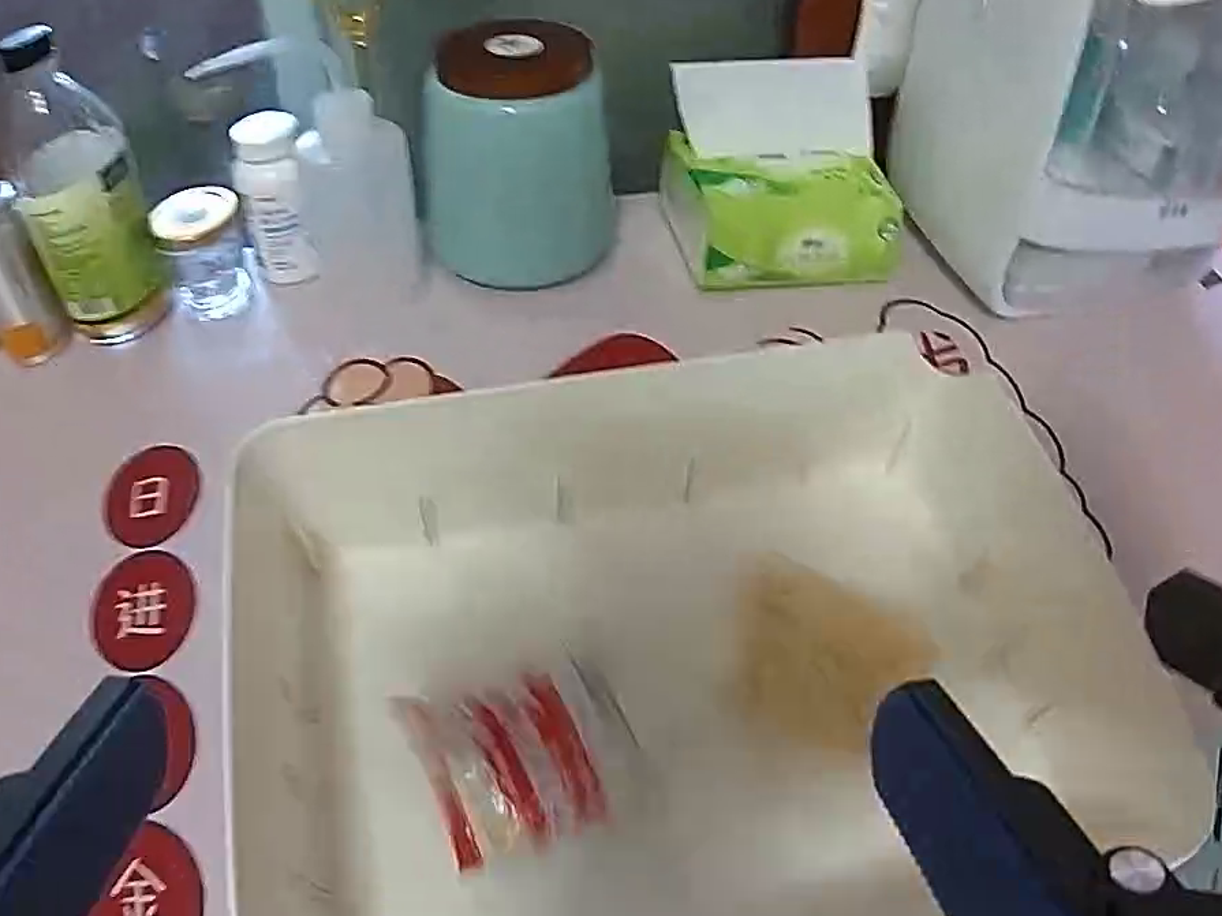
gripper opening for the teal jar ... 10 cm
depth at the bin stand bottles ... 40 cm
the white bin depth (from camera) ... 25 cm
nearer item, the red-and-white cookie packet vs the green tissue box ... The red-and-white cookie packet
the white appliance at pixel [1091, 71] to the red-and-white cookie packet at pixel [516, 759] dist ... 45 cm
